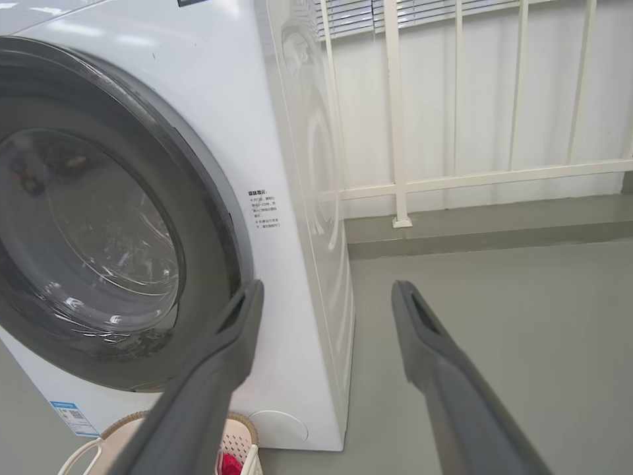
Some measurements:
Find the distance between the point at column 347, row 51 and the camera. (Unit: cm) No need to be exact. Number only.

124

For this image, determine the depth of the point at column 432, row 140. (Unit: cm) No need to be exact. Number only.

130

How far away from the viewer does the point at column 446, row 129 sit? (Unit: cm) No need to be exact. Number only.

128

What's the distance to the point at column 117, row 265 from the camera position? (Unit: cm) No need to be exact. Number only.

51

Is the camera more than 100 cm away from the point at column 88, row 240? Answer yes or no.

No

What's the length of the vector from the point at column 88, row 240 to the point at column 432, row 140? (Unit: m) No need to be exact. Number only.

1.20

